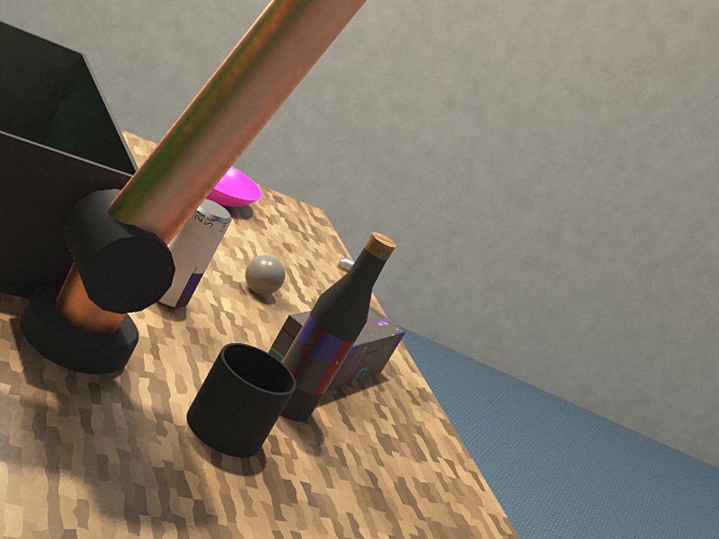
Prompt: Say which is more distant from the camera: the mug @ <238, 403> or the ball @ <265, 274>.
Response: ball

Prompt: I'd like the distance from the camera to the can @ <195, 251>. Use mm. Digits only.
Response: 1150

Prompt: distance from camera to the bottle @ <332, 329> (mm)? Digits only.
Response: 1051

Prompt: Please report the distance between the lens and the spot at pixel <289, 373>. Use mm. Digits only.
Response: 1002

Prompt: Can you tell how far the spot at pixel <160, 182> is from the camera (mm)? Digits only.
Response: 920

